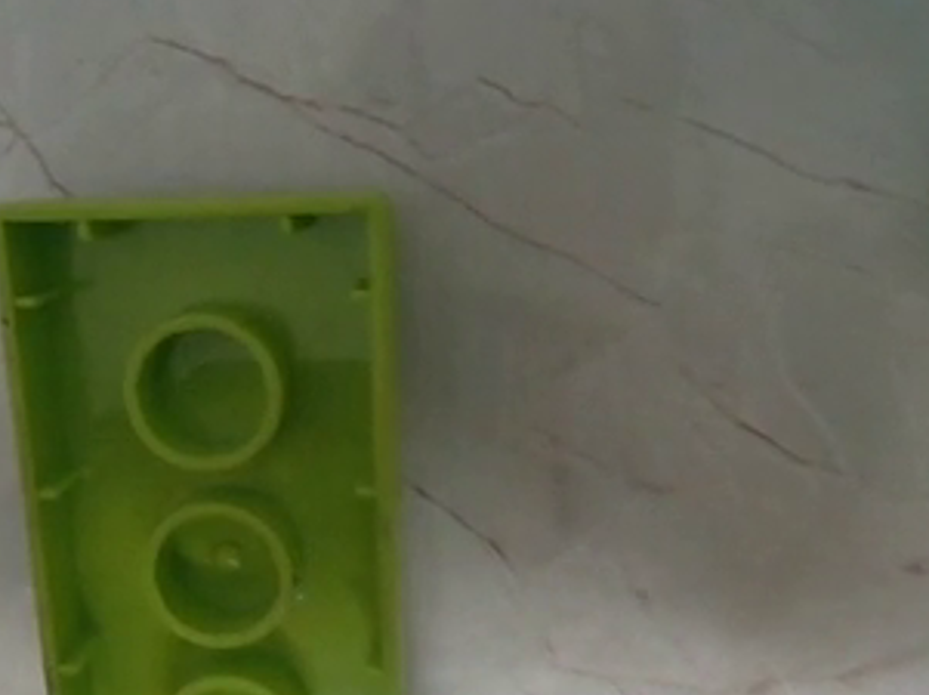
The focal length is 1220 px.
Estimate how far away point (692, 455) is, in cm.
11.1
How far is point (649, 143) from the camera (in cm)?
10.3
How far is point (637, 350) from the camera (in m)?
0.109
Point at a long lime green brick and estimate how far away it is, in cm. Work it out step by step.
Location: (202, 366)
Endpoints: (31, 557), (395, 544)
Size in the image = √((395 - 31)² + (557 - 544)²) = 364 px
Actual size ≈ 3.2 cm
Distance = focal length × actual size / size in the image = 1220 × 3.2 / 364 = 10.7 cm
